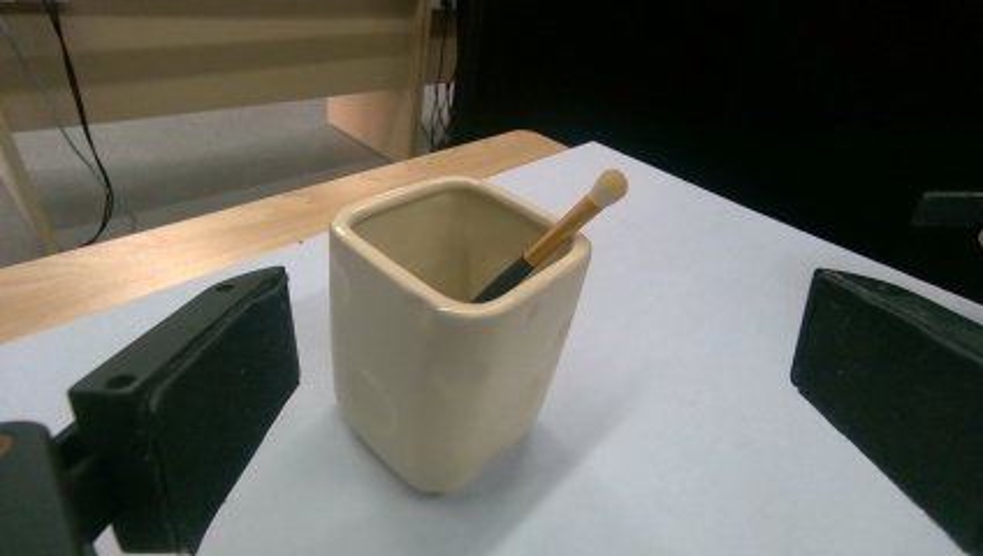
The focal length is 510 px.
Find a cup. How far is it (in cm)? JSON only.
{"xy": [446, 360], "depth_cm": 16.7}
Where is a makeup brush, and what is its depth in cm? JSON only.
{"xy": [608, 191], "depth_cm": 19.3}
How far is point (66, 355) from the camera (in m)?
0.248
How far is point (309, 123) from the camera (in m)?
2.181
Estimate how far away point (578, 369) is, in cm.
29.8
